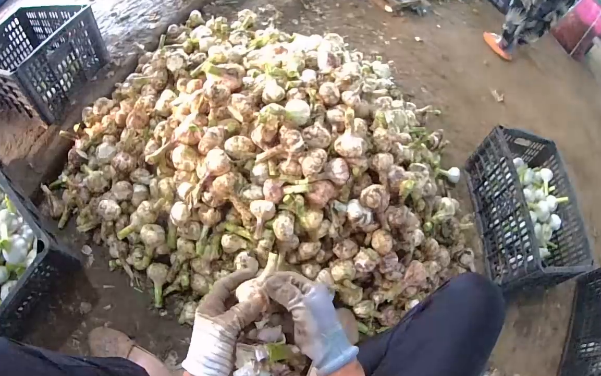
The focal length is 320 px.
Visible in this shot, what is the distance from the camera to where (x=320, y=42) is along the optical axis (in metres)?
0.842

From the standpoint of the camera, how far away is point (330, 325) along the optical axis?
35.0 centimetres

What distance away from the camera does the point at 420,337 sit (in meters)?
0.355

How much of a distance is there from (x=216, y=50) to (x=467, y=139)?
899 millimetres

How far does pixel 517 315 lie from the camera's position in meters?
0.678

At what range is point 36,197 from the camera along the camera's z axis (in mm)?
607

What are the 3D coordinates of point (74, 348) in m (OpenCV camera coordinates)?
(-0.460, 0.314, 0.472)

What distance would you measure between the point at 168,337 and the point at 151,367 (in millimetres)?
95

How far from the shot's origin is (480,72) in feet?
4.161

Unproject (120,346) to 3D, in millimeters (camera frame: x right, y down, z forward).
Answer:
(-356, 305, 502)

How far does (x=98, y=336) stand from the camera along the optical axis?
1.676ft

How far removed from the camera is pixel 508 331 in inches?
26.20

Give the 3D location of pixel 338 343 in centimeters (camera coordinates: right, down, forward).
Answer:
(4.7, 17.8, 34.1)

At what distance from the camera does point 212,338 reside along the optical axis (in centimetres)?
31.9

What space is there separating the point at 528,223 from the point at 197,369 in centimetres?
76.3
